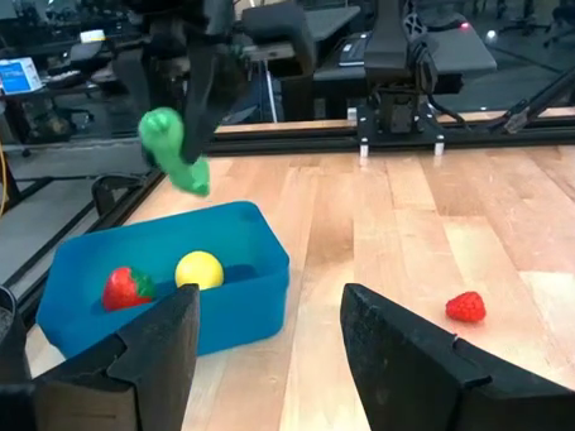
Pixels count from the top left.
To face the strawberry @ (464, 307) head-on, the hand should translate 163 mm to the right and 104 mm down.
